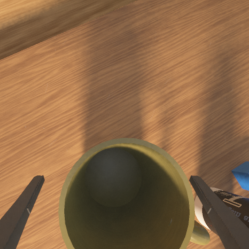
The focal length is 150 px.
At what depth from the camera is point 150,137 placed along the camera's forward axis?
0.662 feet

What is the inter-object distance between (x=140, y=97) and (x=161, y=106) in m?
0.031

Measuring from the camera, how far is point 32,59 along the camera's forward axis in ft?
0.644

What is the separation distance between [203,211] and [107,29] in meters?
0.266

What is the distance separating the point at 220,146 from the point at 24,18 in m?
0.450

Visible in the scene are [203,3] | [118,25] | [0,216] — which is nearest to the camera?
[0,216]

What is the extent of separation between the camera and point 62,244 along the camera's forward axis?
164 millimetres

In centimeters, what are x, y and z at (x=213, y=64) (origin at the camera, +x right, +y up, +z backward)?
(12.9, 8.7, -23.6)

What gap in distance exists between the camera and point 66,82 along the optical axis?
198mm

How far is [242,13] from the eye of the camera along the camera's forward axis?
261mm

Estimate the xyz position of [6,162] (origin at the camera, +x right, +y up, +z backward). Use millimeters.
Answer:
(-143, -46, -169)

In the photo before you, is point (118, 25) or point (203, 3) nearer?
point (118, 25)

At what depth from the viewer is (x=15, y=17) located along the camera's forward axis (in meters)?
0.303

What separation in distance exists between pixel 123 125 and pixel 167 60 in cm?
11.7

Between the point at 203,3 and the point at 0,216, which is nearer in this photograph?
the point at 0,216

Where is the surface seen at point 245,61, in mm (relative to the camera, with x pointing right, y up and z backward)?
(177, 94, -244)

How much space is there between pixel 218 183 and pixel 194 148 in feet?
0.168

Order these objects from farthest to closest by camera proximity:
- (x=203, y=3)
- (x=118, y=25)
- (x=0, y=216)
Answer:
1. (x=203, y=3)
2. (x=118, y=25)
3. (x=0, y=216)

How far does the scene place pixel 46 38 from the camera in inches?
15.40

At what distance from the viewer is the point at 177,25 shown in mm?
239

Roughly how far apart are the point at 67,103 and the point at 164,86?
0.135 m

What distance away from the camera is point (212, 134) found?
21.5 cm
